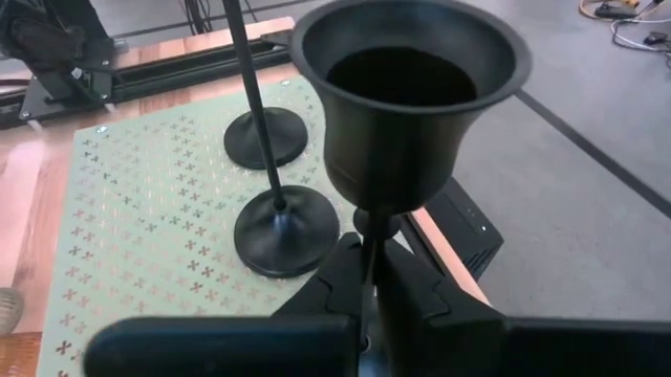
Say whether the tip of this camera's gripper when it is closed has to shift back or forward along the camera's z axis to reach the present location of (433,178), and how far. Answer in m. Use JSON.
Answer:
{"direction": "back", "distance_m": 0.030}

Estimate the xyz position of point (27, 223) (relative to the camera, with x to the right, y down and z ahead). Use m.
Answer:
(-0.361, 0.038, 0.399)

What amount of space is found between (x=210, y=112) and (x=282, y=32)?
0.226 meters

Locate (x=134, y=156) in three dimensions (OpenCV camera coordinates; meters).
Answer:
(-0.274, -0.047, 0.465)

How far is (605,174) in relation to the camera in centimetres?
151.1

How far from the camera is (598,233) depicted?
1.334 meters

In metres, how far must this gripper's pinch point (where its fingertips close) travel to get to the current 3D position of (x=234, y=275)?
0.277

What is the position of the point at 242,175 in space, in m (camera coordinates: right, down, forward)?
(-0.119, -0.020, 0.440)

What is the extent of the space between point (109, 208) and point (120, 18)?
275.9cm

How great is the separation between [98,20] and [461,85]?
963mm

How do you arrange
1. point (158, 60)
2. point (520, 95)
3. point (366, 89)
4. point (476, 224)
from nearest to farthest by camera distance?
point (366, 89)
point (158, 60)
point (476, 224)
point (520, 95)

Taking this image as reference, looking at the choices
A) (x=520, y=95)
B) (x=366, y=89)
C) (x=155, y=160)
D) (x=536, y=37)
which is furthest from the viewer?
(x=536, y=37)

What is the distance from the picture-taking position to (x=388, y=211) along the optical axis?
8.4cm

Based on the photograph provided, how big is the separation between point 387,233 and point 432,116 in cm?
4.0

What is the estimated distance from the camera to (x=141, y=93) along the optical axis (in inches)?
21.45

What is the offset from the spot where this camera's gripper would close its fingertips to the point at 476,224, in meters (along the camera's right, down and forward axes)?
(0.320, 0.061, 0.693)

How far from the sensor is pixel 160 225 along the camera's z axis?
393mm

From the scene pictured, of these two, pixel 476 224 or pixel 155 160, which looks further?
pixel 476 224

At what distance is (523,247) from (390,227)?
1414mm

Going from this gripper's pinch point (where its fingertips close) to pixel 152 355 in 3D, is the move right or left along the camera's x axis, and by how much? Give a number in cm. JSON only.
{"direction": "left", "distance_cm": 3.0}

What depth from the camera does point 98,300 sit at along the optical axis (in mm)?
338

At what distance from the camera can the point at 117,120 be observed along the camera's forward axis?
1.679ft

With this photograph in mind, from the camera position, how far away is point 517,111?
178.5cm

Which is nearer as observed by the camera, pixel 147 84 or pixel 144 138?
pixel 144 138

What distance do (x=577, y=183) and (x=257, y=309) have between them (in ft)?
5.317

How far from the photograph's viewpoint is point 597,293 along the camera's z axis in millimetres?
1185

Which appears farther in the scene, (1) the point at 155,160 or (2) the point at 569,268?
(2) the point at 569,268
